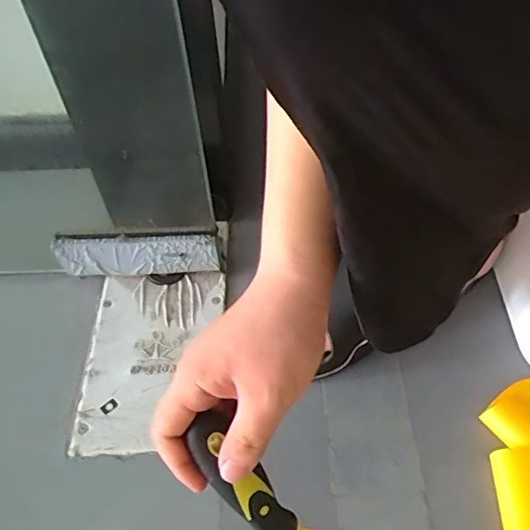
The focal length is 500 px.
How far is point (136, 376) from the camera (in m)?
0.476
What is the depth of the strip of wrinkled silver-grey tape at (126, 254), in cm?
50.8
